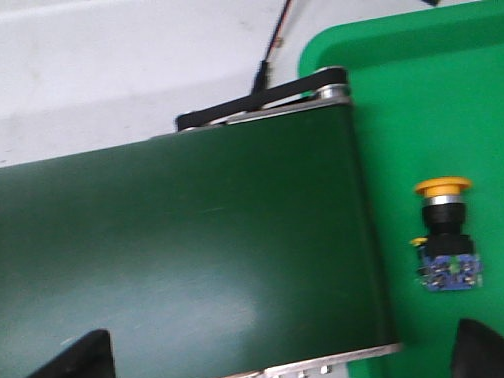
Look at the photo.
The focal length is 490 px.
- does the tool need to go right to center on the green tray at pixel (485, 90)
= yes
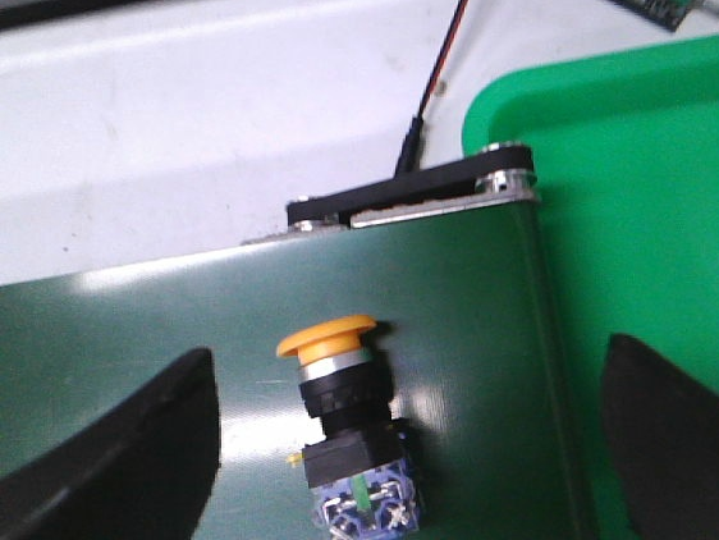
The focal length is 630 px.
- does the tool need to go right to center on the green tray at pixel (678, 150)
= yes
